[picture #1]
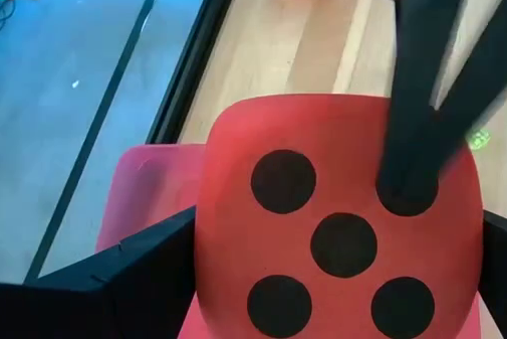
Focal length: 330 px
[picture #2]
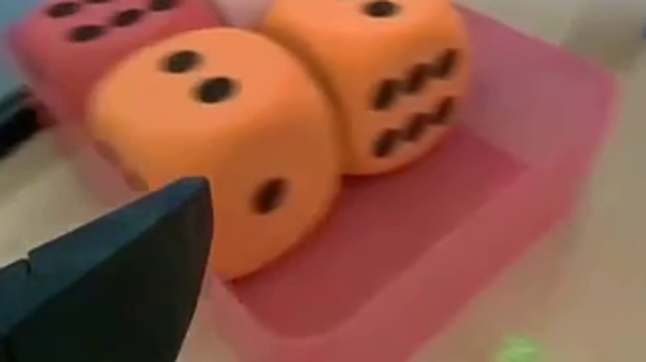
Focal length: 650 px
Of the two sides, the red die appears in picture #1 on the right.
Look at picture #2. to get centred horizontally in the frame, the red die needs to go right.
